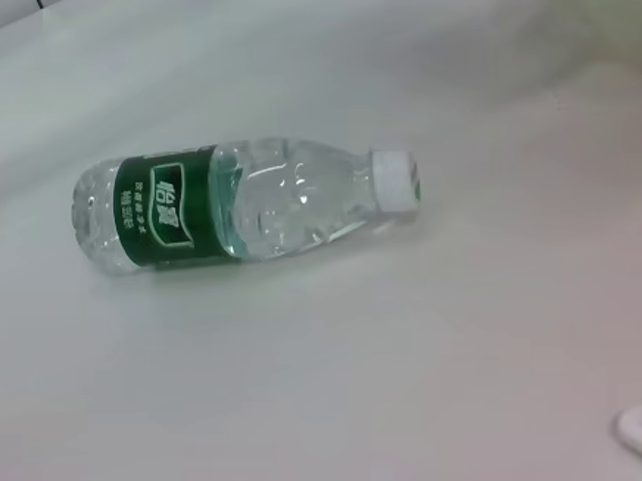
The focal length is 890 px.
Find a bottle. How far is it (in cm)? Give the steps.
Location: (268, 197)
Endpoints: (72, 217), (418, 185)
Size in the image = √((418 - 72)² + (217 - 185)²) = 347 px
Physical size ≈ 18.0 cm
Depth = focal length × physical size / size in the image = 890 × 18.0 / 347 = 46.2 cm
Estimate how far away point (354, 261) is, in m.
0.438
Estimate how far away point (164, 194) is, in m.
0.440
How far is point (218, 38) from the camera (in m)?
0.717
